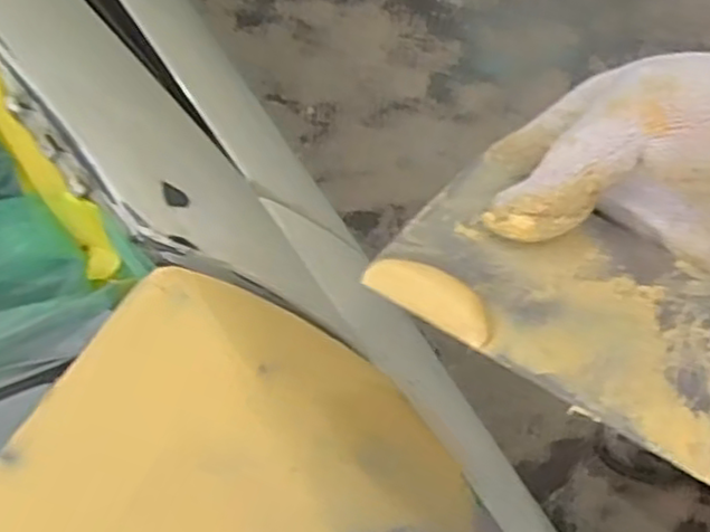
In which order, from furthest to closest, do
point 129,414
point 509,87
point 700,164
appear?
point 509,87 → point 129,414 → point 700,164

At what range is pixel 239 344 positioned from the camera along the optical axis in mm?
295

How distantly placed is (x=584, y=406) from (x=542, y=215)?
7.0 cm

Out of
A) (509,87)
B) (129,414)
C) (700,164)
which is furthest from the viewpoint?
(509,87)

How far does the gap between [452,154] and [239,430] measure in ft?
3.72

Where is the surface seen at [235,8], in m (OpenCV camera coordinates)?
(-0.227, -0.489, 1.448)

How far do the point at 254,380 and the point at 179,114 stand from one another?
150mm

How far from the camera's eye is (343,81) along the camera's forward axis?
140.6 centimetres

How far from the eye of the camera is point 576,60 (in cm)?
142.5

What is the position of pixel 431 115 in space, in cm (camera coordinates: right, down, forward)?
(13.9, -27.5, 138.5)

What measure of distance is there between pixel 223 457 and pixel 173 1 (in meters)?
0.39

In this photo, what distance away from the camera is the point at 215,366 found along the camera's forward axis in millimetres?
288

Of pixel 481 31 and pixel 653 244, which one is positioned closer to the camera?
pixel 653 244

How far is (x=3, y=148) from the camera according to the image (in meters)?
0.31

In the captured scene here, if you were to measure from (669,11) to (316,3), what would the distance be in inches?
27.07

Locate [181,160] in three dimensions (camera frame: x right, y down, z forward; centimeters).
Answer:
(-7.8, -4.8, 34.7)

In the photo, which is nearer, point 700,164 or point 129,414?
point 700,164

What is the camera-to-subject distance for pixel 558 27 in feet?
4.75

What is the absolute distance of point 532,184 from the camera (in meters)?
0.28

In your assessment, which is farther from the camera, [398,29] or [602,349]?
[398,29]

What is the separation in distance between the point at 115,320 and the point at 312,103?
1.15 meters

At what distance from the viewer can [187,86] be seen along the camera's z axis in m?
0.43

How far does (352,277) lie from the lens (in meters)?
0.44
